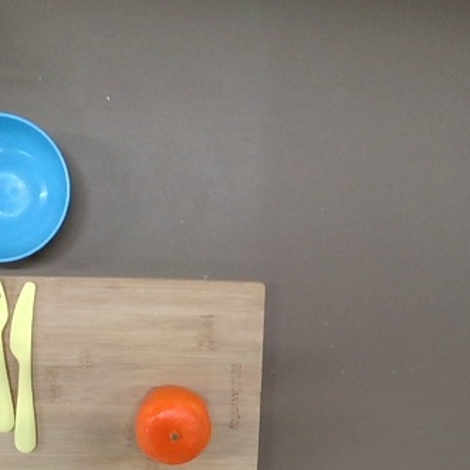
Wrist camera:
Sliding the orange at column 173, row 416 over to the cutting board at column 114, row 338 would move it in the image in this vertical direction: up.
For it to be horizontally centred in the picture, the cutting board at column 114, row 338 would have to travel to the right.
